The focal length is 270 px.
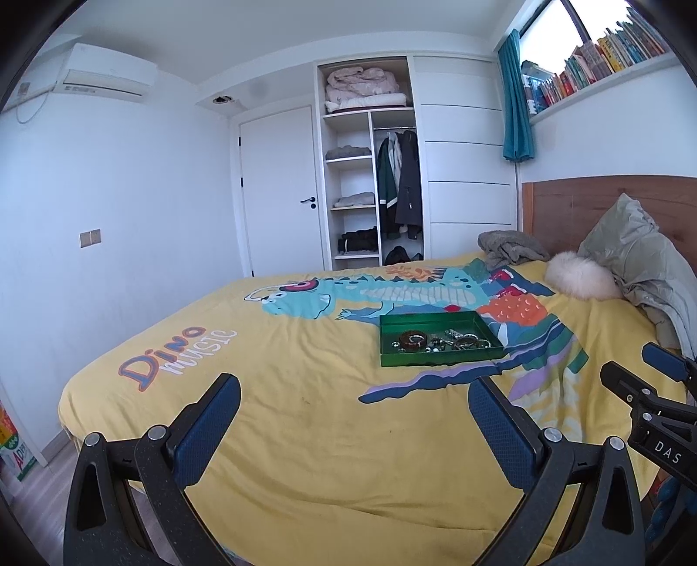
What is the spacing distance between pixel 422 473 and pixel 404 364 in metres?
0.292

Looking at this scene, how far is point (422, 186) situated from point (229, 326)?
1.537m

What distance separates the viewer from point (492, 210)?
169.1 cm

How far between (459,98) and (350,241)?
1438 mm

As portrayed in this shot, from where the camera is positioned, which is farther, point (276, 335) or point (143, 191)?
point (143, 191)

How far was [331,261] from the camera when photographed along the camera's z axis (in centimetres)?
199.1

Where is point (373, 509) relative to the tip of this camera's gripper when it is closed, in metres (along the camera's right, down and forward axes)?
(0.026, 0.244, 0.140)

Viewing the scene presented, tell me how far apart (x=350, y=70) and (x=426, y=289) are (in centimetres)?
185.5

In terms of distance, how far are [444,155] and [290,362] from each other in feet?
5.626

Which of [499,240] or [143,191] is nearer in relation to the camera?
[499,240]

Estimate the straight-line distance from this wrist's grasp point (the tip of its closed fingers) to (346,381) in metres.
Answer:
0.458

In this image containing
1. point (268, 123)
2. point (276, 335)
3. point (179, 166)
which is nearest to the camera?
point (276, 335)

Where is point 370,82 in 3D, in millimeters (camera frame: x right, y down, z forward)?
(131, -1709, 1628)

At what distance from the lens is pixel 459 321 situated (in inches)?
30.37

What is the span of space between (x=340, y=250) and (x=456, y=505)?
6.647 ft

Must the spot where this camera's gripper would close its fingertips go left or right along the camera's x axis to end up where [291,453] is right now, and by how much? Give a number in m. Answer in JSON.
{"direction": "left", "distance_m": 0.103}

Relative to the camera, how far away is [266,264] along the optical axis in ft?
8.995

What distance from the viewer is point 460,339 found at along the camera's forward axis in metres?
0.676

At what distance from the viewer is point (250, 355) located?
0.672m

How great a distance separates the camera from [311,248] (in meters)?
2.593

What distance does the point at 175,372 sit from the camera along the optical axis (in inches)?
22.43

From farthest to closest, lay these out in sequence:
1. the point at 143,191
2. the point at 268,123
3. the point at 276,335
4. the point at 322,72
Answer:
the point at 268,123 > the point at 322,72 > the point at 143,191 > the point at 276,335

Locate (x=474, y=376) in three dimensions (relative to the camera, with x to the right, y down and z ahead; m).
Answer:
(0.261, 0.173, 0.523)

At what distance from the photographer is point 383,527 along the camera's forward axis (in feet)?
0.777

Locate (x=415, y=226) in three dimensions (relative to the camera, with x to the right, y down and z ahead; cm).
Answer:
(48.9, -56.4, 205.3)

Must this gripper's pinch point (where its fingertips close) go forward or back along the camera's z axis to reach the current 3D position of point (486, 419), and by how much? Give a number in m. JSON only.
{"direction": "back", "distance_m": 0.037}

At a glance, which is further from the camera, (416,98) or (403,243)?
(403,243)
